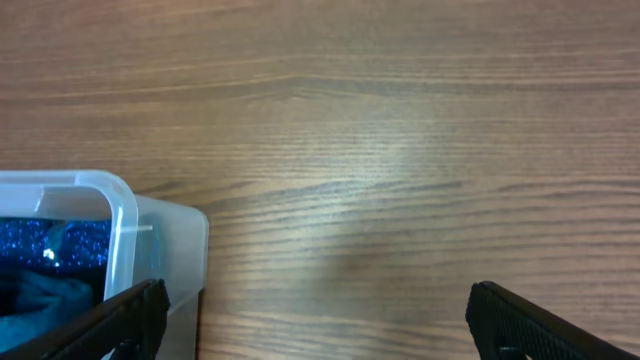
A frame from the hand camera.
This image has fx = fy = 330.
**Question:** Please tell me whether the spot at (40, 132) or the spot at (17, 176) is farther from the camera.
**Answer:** The spot at (40, 132).

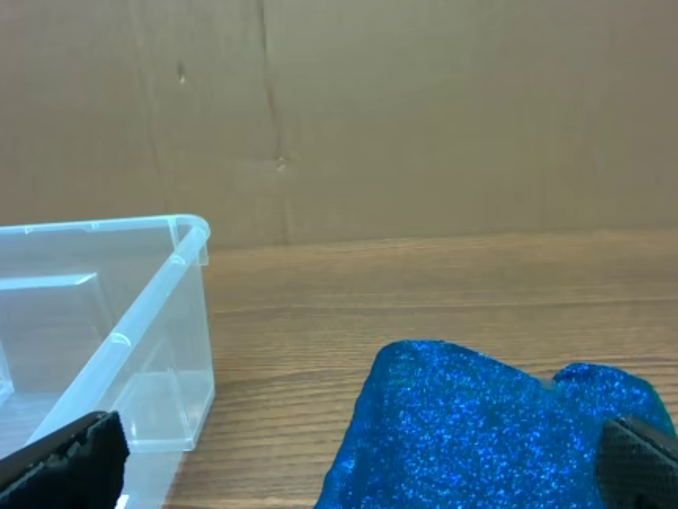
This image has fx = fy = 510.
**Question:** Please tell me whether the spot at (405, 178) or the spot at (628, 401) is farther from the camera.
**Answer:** The spot at (405, 178).

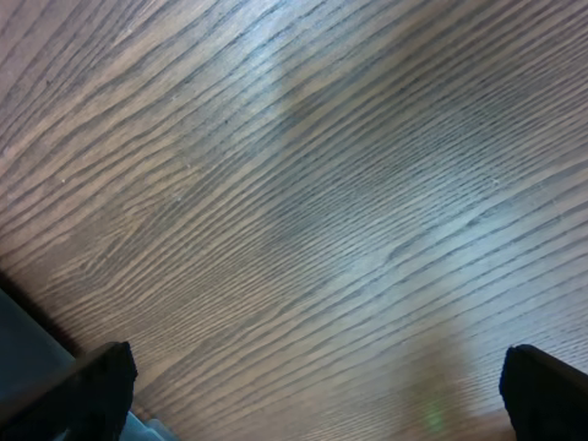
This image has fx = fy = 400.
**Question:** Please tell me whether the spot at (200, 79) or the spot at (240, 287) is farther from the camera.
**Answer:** The spot at (240, 287).

